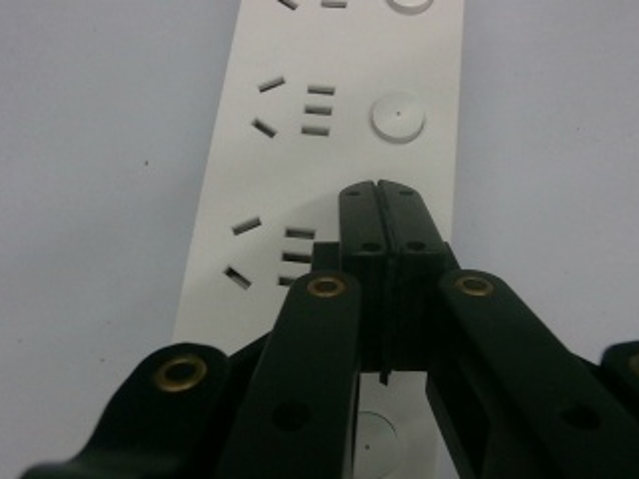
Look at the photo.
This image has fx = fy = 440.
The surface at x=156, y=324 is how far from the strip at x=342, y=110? 8.8 cm
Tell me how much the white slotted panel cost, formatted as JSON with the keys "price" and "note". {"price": null, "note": "The photo can't show what the panel cost."}
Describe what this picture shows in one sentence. A black two-fingered gripper with brass-coloured rings at its joints is held over a long white panel with small slots and round raised discs, lying on a plain pale surface.
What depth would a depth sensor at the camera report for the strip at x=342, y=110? 12.0 cm
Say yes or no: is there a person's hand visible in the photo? No, there is no hand in view.
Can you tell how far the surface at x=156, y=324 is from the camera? 14.2 cm
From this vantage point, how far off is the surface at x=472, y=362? 6.3 cm
